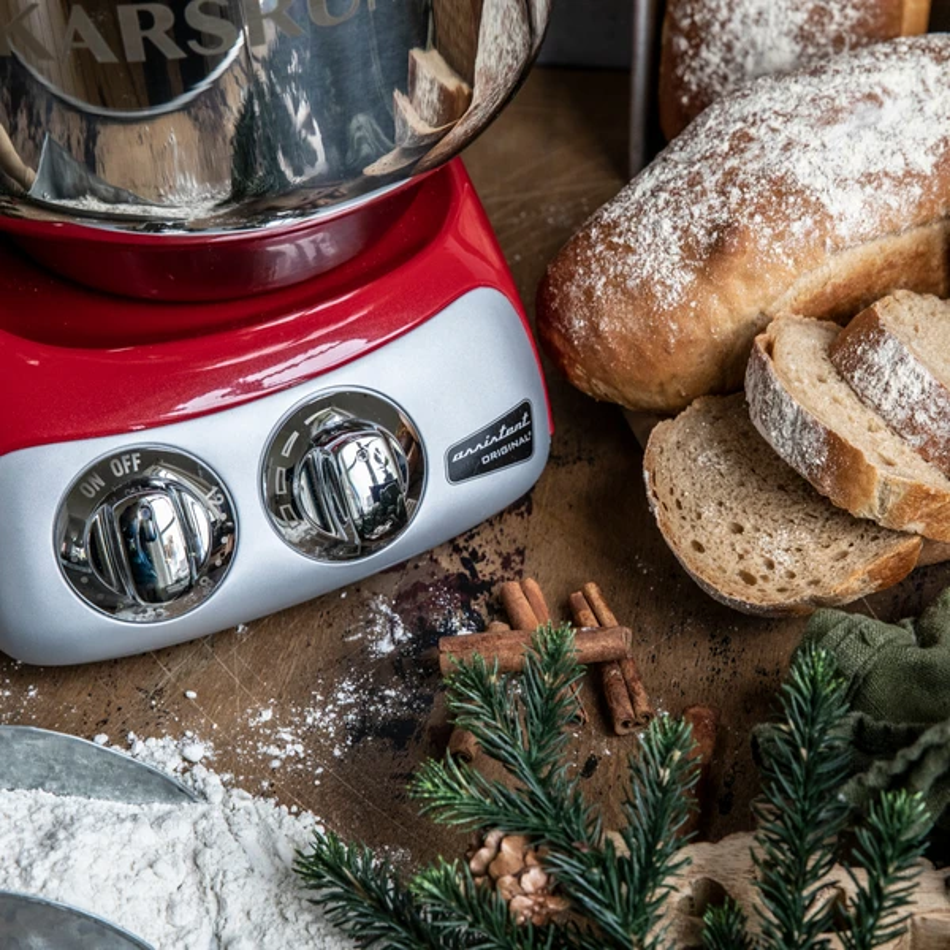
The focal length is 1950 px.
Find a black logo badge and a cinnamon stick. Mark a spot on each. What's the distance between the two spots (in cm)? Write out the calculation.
Black logo badge: pixel (493, 445), depth ≈ 73.8 cm
Cinnamon stick: pixel (523, 638), depth ≈ 72.4 cm
Gap in the image plane ≈ 7.3 cm
Depth gap = 73.8 - 72.4 = 1.4 cm
Distance = √(gap in the image plane² + depth gap²) = √(7.3² + 1.4²) = 7.4 cm
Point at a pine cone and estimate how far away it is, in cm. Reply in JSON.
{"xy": [516, 877], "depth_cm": 62.1}
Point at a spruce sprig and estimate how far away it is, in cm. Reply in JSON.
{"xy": [801, 806], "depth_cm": 60.5}
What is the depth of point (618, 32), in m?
0.981
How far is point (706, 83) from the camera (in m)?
0.855
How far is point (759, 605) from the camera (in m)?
0.721
